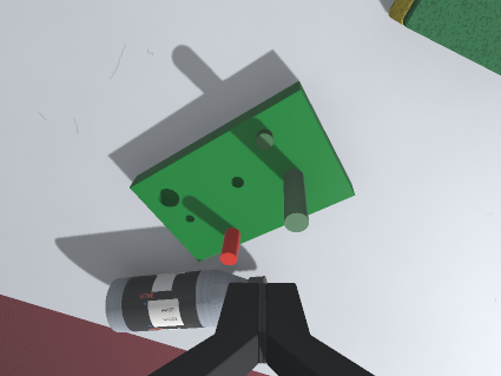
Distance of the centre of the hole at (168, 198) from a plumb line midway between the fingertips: 93 mm
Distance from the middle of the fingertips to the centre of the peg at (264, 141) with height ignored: 11 mm
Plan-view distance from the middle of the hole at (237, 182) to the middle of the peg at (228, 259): 47 mm
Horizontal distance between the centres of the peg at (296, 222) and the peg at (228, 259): 67 mm
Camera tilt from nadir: 32 deg
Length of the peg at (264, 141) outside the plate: 7 mm
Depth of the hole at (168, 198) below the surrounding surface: 11 mm
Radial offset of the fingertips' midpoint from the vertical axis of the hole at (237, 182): 49 mm
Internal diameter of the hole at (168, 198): 16 mm
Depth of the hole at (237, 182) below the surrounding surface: 9 mm
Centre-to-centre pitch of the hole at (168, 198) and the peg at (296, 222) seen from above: 91 mm
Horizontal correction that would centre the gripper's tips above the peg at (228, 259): 94 mm
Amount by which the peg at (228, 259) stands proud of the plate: 28 mm
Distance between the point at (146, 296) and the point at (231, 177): 129 mm
